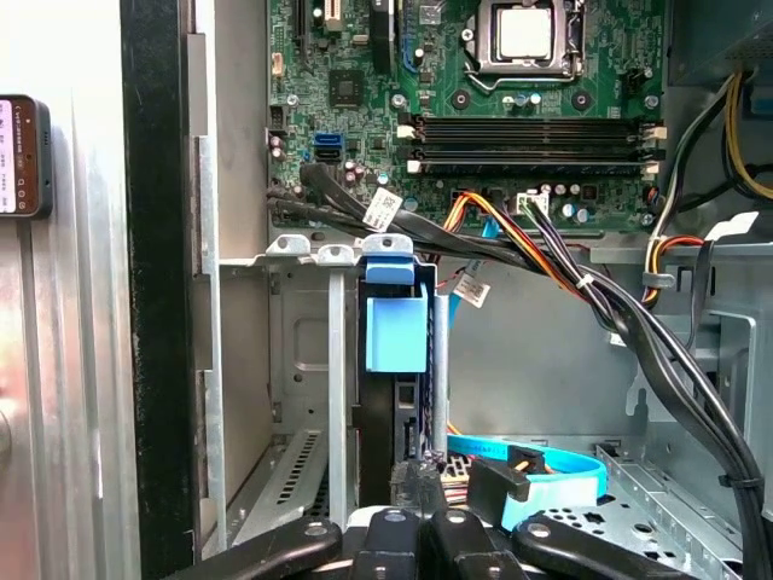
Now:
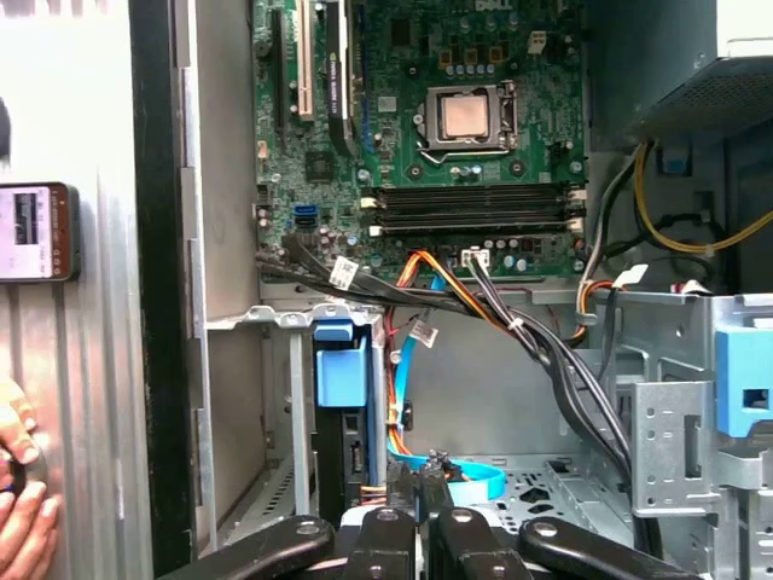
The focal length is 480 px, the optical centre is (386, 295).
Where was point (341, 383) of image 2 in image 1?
[396, 341]
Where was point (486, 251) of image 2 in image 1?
[544, 196]
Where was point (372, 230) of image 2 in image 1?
[410, 165]
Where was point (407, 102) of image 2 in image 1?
[454, 13]
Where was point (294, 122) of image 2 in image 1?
[316, 32]
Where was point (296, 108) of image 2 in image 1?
[321, 12]
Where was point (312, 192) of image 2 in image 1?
[335, 120]
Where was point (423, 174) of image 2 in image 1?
[470, 103]
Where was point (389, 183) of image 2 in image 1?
[429, 112]
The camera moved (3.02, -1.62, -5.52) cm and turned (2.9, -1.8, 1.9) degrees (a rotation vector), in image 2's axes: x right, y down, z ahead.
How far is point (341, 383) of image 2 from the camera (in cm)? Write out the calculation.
Match in image 1: (396, 341)
Lens distortion: small
Without the rotation = (396, 341) rotated by (-2.9, 1.8, -1.9) degrees = (413, 365)
Parallax in x = 413 − 341 = 72 px
Pixels from centre = 413 − 386 = 27 px
Depth = (focal length × move right − pixels from centre × move ahead) / parallax = (480 × 3.02 − 27 × (-5.52)) / 72 = (1449.6 − (-149.04)) / 72 = 1598.64 / 72 = 22.2 cm
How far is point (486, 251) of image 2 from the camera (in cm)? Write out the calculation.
Match in image 1: (544, 196)
Lens distortion: small
Without the rotation = (544, 196) rotated by (-2.9, 1.8, -1.9) degrees = (556, 215)
Parallax in x = 556 − 486 = 70 px
Pixels from centre = 556 − 386 = 170 px
Depth = (focal length × move right − pixels from centre × move ahead) / parallax = (480 × 3.02 − 170 × (-5.52)) / 70 = (1449.6 − (-938.4)) / 70 = 2388 / 70 = 34.1 cm
